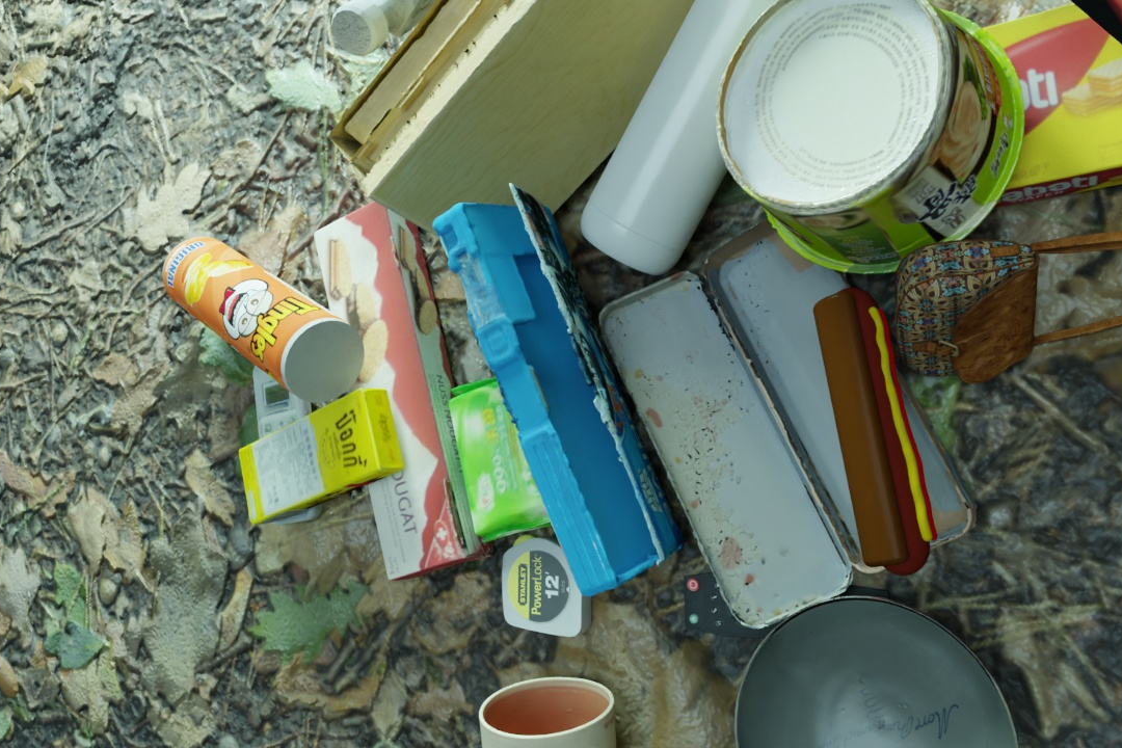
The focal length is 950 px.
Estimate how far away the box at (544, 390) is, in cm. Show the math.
Opposite edges: (484, 203), (634, 577)
True span across the line of sight ≈ 24.7 cm
Span in pixels = √((634 - 484)² + (577 - 203)²) = 403 px
Depth = focal length × true span / span in pixels = 950 × 24.7 / 403 = 58.2 cm
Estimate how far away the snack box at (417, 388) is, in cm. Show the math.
Opposite edges: (362, 209), (439, 569)
True span across the line of sight ≈ 27.0 cm
Span in pixels = √((439 - 362)² + (569 - 209)²) = 368 px
Depth = focal length × true span / span in pixels = 950 × 27.0 / 368 = 69.7 cm
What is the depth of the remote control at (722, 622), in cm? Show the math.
Opposite edges: (685, 580), (889, 597)
True span across the line of sight ≈ 12.3 cm
Span in pixels = √((889 - 685)² + (597 - 580)²) = 205 px
Depth = focal length × true span / span in pixels = 950 × 12.3 / 205 = 57.0 cm
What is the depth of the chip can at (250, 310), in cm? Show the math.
Opposite edges: (165, 258), (356, 381)
True span across the line of sight ≈ 17.3 cm
Span in pixels = √((356 - 165)² + (381 - 258)²) = 227 px
Depth = focal length × true span / span in pixels = 950 × 17.3 / 227 = 72.4 cm
